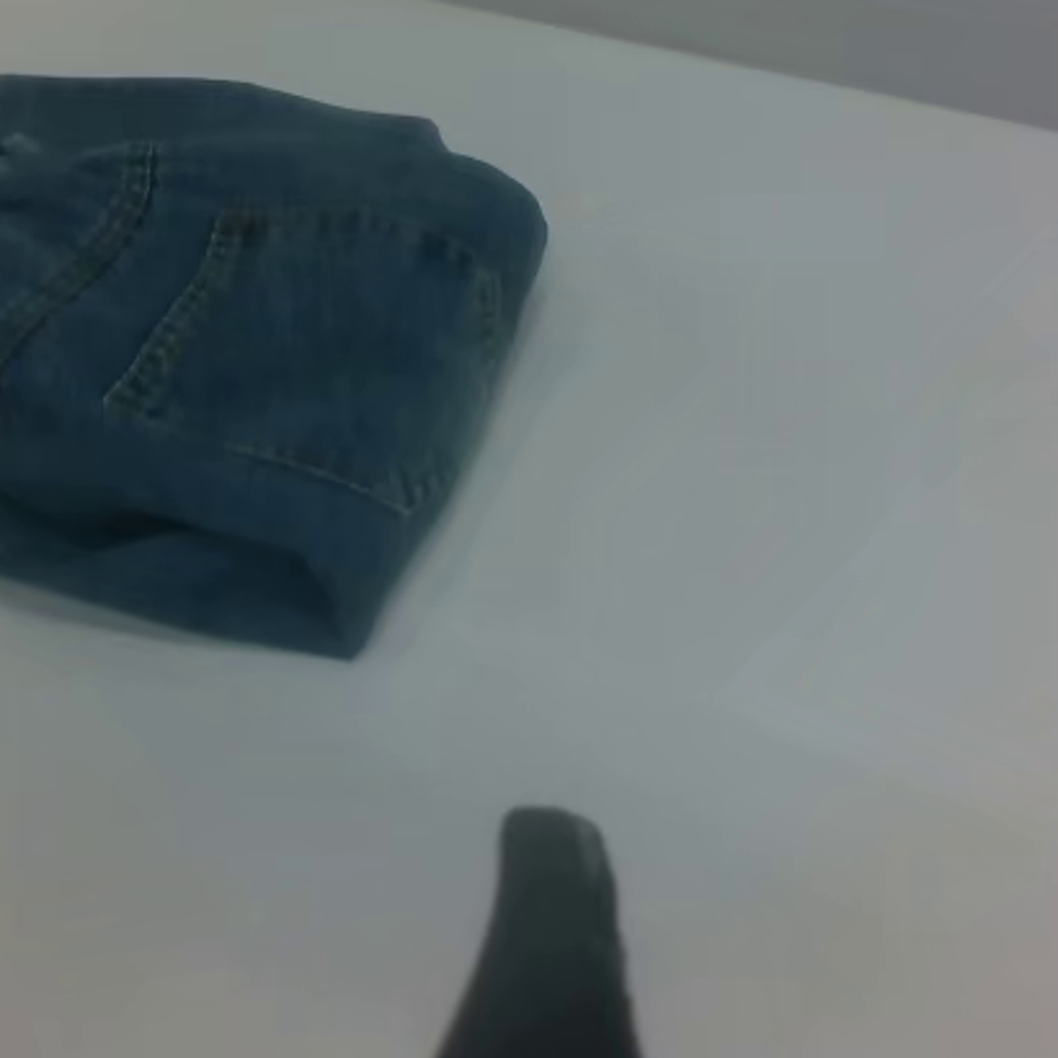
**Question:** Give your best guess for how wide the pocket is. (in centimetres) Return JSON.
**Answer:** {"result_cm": 11}

